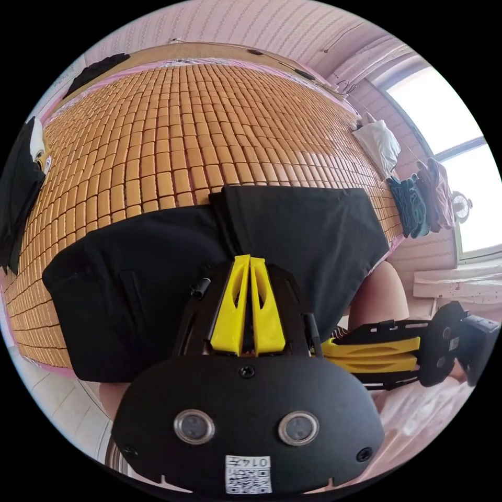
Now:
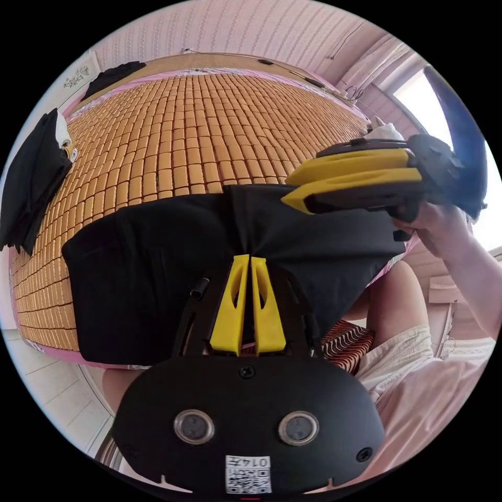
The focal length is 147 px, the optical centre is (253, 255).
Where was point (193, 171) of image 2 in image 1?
[162, 181]
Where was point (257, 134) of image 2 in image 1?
[236, 131]
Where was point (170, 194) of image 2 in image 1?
[139, 210]
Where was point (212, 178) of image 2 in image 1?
[183, 188]
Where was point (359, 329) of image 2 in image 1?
[340, 330]
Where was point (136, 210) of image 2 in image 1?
[103, 234]
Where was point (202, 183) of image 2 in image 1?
[172, 194]
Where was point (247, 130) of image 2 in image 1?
[225, 128]
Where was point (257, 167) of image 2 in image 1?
[233, 172]
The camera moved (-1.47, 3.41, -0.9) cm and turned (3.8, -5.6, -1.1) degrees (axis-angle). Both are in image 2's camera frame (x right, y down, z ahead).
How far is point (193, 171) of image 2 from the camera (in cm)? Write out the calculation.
Same point in image 1: (162, 181)
Lens distortion: too large to triangulate
Estimated depth ≈ 18.8 cm
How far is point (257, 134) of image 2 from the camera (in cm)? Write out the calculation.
Same point in image 1: (236, 131)
Lens distortion: too large to triangulate
Estimated depth ≈ 24.4 cm
